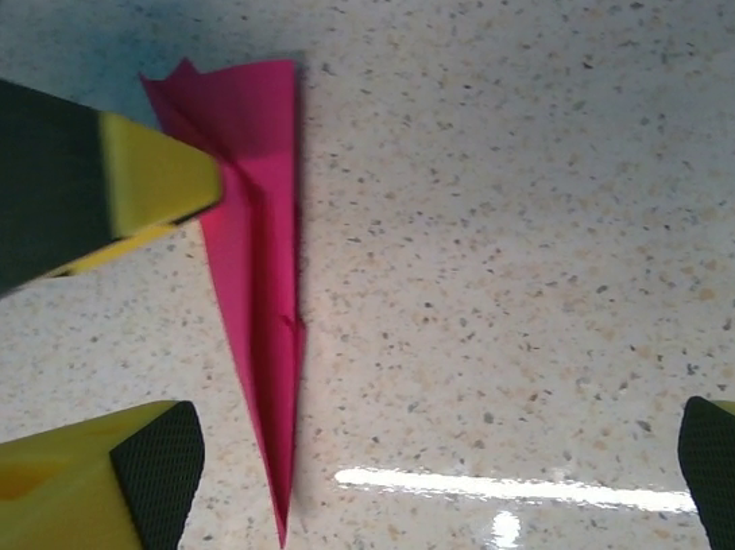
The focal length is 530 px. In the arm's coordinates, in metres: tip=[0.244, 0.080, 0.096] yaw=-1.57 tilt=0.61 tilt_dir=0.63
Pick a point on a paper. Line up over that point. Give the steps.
Paper: pixel (232, 112)
Going straight down, the gripper lands at: (542, 340)
Error right in the image ≈ -0.127 m
Error up in the image ≈ 0.088 m
Image right, in the arm's axes = (cos(yaw), sin(yaw)) = (cos(-1.57), sin(-1.57)) = (0.001, -1.000)
Image up, in the arm's axes = (-sin(yaw), cos(yaw)) = (1.000, 0.001)
Move = error right × image right + error up × image up = -0.127 × (0.001, -1.000) + 0.088 × (1.000, 0.001) = (0.088, 0.127) m
Target = tip + move = (0.244, 0.080) + (0.088, 0.127) = (0.332, 0.207) m
Length of the move = √(0.088² + 0.127²) = 0.155 m
Lined up before moving (within 0.02 m)? 0.155 ≥ 0.02, so no
